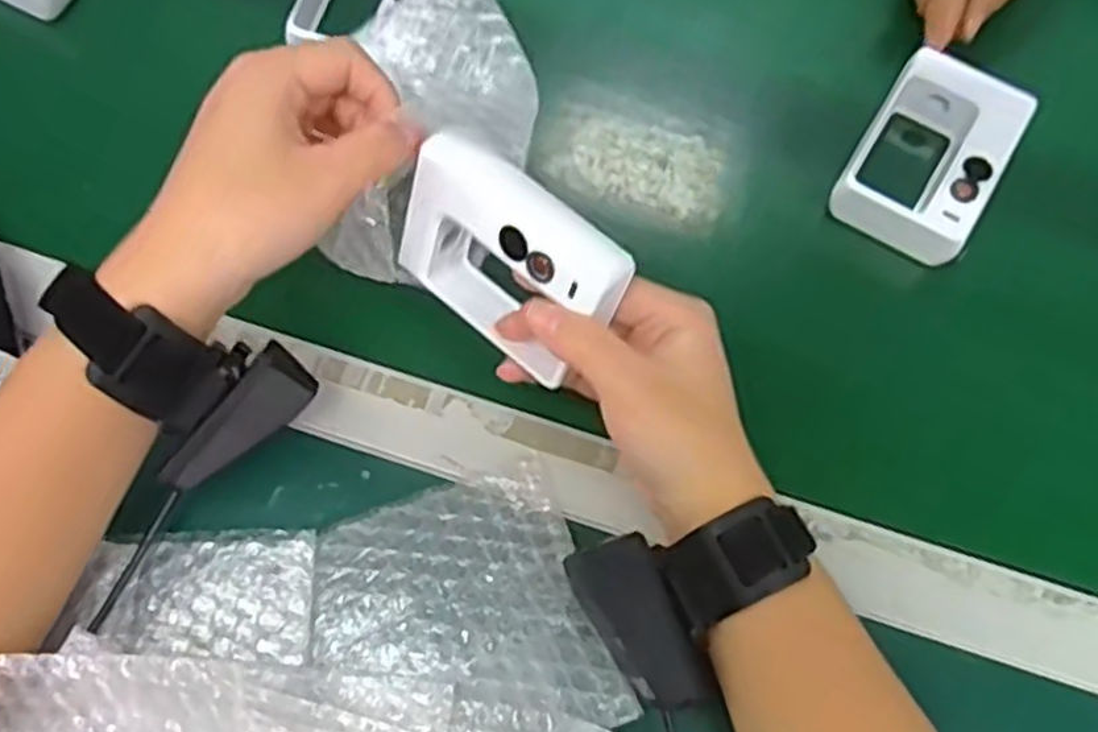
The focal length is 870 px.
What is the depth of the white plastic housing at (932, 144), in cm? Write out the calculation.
Endpoints: (976, 67), (884, 245)
Actual span: about 10.0 cm
Span in pixels = sqrt((976 - 884)^2 + (245 - 67)^2) = 200 px
Distance from the camera = focal length * actual span / span in pixels = 870 * 10.0 / 200 = 43.5 cm
